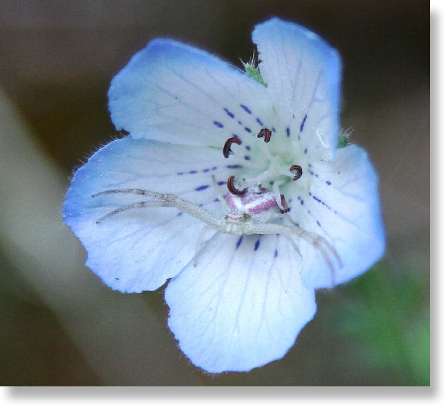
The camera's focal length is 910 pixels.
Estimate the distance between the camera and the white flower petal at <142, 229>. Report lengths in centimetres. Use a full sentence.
The range from the camera to the white flower petal at <142, 229> is 7.5 cm.
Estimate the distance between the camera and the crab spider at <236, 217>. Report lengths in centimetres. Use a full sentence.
The range from the camera to the crab spider at <236, 217> is 7.1 cm.
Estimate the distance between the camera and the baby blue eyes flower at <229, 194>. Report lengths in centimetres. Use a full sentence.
The range from the camera to the baby blue eyes flower at <229, 194> is 7.5 cm.
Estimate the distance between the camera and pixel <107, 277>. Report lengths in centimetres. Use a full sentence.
The range from the camera to pixel <107, 277> is 7.4 cm.
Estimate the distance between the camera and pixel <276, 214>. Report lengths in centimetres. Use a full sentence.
The range from the camera to pixel <276, 214> is 7.3 cm.
